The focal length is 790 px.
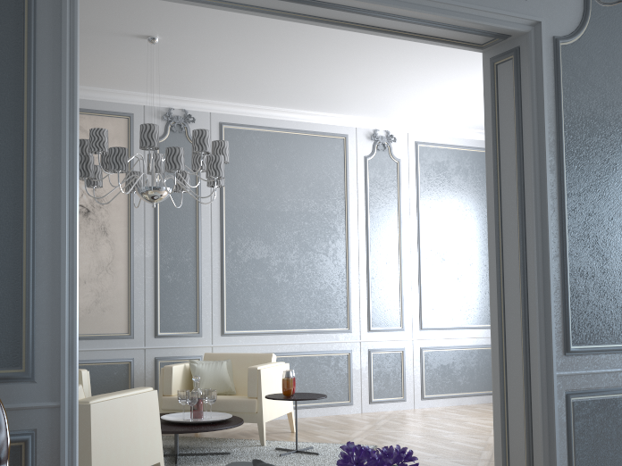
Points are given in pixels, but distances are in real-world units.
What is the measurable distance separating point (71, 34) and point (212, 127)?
4.18 m

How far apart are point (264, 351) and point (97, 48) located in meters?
2.92

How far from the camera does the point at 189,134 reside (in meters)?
6.70

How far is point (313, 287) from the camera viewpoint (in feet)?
23.4

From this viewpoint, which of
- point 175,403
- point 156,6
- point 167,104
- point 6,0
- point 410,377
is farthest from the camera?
point 410,377

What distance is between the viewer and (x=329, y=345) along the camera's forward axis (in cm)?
716

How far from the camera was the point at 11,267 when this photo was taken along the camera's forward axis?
8.08 ft

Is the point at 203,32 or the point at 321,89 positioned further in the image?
the point at 321,89

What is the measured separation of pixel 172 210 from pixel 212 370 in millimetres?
1435

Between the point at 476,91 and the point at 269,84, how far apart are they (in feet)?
5.71

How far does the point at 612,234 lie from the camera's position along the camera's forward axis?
3773mm

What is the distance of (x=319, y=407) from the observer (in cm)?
705

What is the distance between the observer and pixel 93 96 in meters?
6.32

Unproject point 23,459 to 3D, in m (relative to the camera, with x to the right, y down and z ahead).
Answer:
(-0.90, 0.71, 2.42)

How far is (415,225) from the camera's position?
7744mm

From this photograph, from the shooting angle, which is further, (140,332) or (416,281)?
(416,281)

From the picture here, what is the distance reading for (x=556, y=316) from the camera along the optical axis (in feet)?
11.7

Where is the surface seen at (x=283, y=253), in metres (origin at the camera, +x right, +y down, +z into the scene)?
(-0.24, 0.19, 7.03)

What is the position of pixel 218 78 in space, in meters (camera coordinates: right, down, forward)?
(-0.71, -1.19, 6.11)

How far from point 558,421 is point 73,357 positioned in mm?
2135

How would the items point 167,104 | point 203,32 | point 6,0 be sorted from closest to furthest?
point 6,0, point 203,32, point 167,104

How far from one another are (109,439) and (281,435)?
2542 mm

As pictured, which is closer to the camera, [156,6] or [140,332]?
[156,6]
